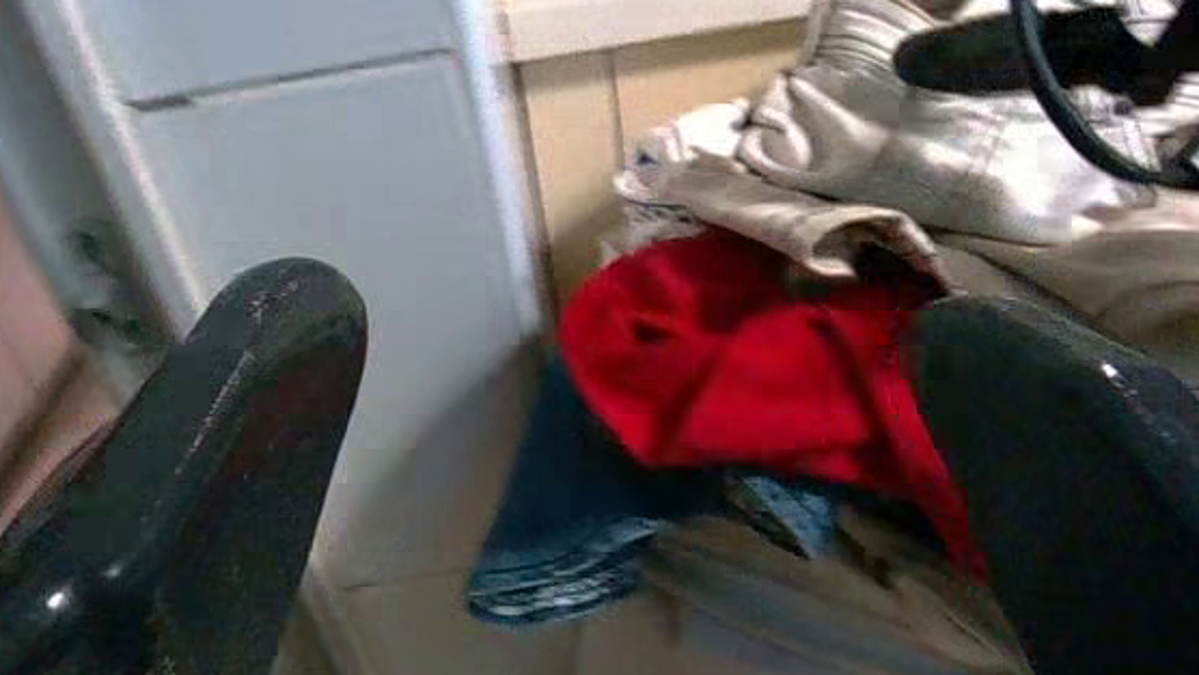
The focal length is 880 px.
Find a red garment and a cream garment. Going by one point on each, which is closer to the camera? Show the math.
Red garment: pixel (699, 361), depth ≈ 29.0 cm
Cream garment: pixel (839, 128), depth ≈ 37.9 cm
Compare the depths: 29.0 < 37.9
Closer to the camera: red garment
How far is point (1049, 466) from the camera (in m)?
0.077
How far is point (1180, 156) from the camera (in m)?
0.263
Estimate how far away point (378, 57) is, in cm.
30.3
